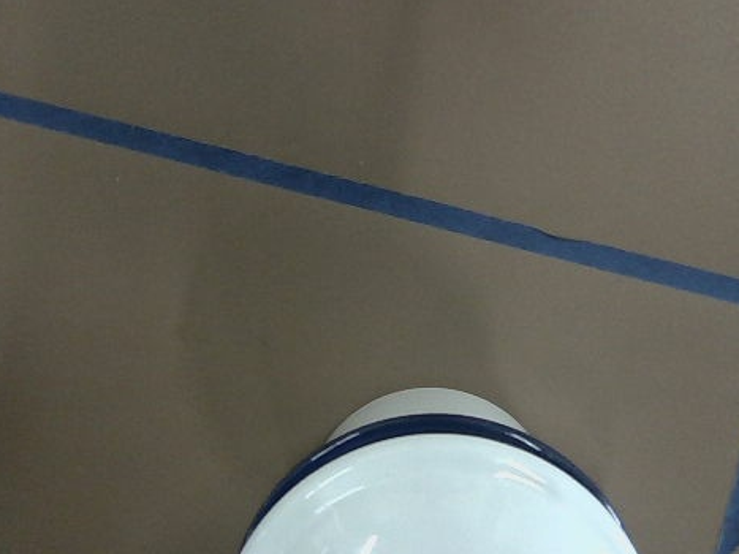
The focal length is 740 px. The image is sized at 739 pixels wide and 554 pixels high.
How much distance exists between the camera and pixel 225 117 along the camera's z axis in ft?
0.97

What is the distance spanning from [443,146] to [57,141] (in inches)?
6.01

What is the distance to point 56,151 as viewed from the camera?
0.30 metres

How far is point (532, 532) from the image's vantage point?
0.17 m

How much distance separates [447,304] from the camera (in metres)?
0.29

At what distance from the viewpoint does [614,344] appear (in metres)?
0.28

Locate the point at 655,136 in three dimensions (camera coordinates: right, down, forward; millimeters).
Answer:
(111, -54, 284)

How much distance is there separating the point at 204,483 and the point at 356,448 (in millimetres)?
145

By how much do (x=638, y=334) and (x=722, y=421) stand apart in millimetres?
48

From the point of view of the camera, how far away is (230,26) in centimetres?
29.5

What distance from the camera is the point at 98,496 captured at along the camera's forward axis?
0.979ft

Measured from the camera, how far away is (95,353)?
0.978 ft

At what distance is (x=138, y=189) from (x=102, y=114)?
0.107 feet

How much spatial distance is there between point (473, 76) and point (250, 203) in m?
0.10

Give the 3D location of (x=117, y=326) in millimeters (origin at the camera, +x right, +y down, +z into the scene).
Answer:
(-100, 20, 297)

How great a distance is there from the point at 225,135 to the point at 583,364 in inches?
6.58

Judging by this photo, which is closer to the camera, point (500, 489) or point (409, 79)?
point (500, 489)

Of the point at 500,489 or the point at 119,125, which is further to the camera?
the point at 119,125

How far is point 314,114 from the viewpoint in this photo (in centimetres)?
29.2

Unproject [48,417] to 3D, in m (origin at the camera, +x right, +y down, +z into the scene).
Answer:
(-0.129, 0.057, 0.300)
